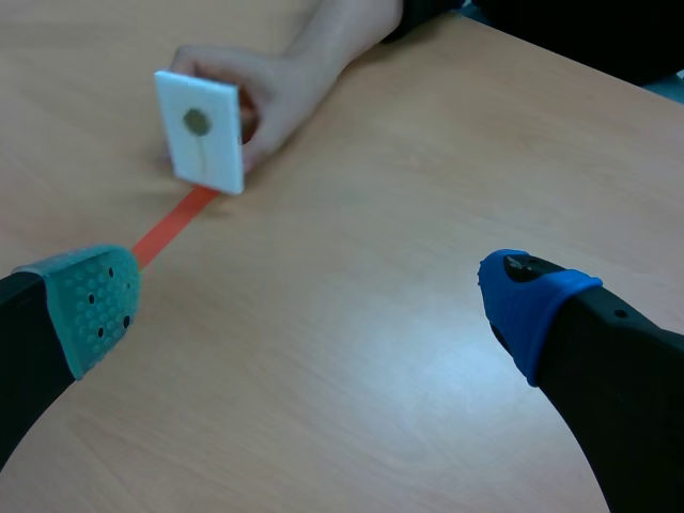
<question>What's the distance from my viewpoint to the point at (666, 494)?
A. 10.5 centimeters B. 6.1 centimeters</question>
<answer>B</answer>
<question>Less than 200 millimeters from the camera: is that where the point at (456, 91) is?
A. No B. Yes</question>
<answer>A</answer>
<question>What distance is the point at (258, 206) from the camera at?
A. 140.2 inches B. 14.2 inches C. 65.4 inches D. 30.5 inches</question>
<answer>B</answer>
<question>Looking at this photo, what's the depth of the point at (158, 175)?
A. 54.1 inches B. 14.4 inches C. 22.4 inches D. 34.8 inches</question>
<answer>B</answer>
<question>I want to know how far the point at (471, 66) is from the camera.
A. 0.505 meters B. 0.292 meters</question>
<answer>A</answer>
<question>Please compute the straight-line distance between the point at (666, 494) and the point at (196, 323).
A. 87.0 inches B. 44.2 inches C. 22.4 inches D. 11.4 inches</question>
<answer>D</answer>
